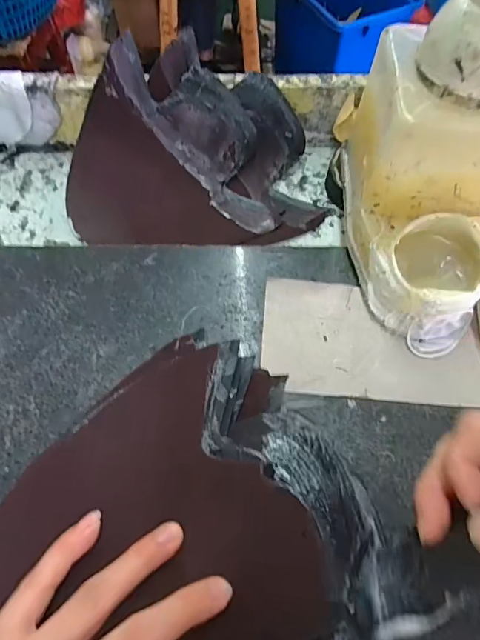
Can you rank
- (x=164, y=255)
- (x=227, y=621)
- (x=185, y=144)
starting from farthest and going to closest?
(x=185, y=144) > (x=164, y=255) > (x=227, y=621)

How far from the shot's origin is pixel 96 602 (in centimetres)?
19.1

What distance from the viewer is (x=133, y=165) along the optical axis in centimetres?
42.0

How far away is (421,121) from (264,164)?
0.18 metres

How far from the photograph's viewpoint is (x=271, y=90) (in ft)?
1.32

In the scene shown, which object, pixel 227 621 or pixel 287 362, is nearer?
pixel 227 621

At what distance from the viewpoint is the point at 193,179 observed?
16.61 inches

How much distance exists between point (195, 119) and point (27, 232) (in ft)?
0.63

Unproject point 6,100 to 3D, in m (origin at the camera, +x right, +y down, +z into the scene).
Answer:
(-0.221, -0.208, 0.408)

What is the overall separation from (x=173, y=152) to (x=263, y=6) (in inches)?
64.49

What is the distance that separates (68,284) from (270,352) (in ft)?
0.58

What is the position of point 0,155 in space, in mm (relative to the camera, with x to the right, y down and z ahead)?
(-247, -170, 445)

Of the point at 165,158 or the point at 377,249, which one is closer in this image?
the point at 377,249

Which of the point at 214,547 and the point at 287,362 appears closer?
the point at 214,547

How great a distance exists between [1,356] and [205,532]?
21.2 cm

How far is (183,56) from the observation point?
1.269 feet

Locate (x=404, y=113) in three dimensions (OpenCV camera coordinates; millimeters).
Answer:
(107, -134, 281)

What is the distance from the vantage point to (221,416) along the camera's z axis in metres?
0.25

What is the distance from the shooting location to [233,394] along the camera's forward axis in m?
0.26

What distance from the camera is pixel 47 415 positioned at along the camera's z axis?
0.31 metres

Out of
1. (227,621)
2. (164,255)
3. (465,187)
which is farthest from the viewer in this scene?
(164,255)

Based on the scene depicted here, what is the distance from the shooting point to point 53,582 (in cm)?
20.2

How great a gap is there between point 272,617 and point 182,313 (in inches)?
8.37
